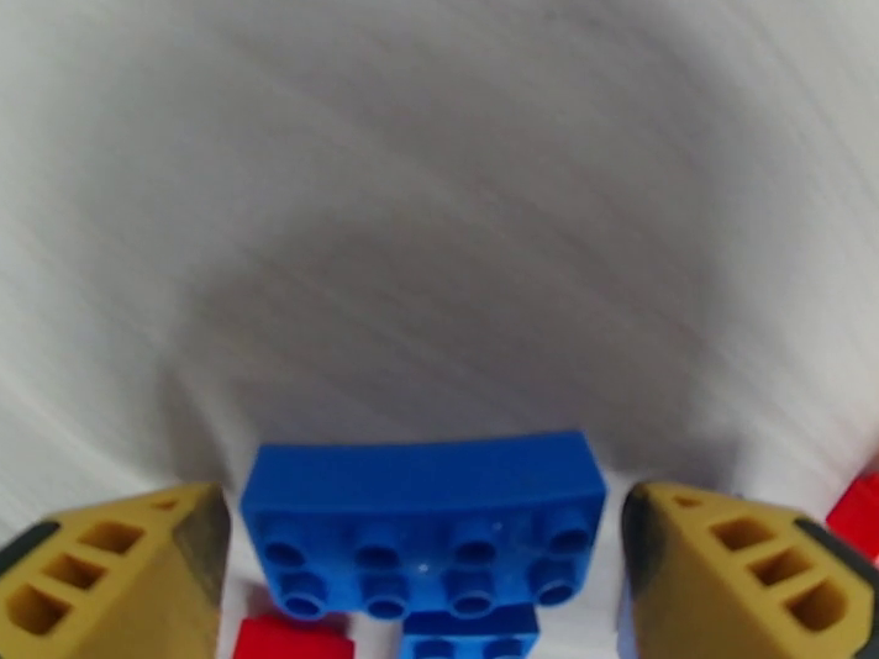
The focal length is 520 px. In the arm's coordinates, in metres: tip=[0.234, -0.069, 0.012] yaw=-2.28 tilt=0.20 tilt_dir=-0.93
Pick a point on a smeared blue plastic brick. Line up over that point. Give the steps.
Smeared blue plastic brick: at (464, 530)
Where the gripper would land: (427, 519)
Offset right in the image ≈ 0.005 m
Offset up in the image ≈ 0.010 m (measured parallel to the ground, though from here the point appears below the landing spot)
Image right, in the arm's axes = (cos(yaw), sin(yaw)) = (cos(-2.28), sin(-2.28)) = (-0.651, -0.759)
Image up, in the arm's axes = (-sin(yaw), cos(yaw)) = (0.759, -0.651)
Move = offset right · image right + offset up · image up = 0.005 · (-0.651, -0.759) + 0.010 · (0.759, -0.651) = (0.004, -0.010) m
Goal = tip + move = (0.234, -0.069) + (0.004, -0.010) = (0.238, -0.079) m
Distance to move = √(0.004² + (-0.010)²) = 0.011 m
Lined up before the move (within 0.02 m)? 0.011 < 0.02, so yes
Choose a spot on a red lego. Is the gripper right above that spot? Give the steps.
Red lego: at (266, 637)
Where the gripper would land: (427, 519)
Offset right in the image ≈ -0.042 m
Offset up in the image ≈ -0.051 m
Image right, in the arm's axes = (cos(yaw), sin(yaw)) = (cos(-2.28), sin(-2.28)) = (-0.651, -0.759)
Image up, in the arm's axes = (-sin(yaw), cos(yaw)) = (0.759, -0.651)
Move = offset right · image right + offset up · image up = -0.042 · (-0.651, -0.759) + (-0.051) · (0.759, -0.651) = (-0.011, 0.065) m
Goal = tip + move = (0.234, -0.069) + (-0.011, 0.065) = (0.223, -0.004) m
Distance to move = √((-0.011)² + 0.065²) = 0.066 m
Lined up (within 0.02 m)? 0.066 ≥ 0.02, so no
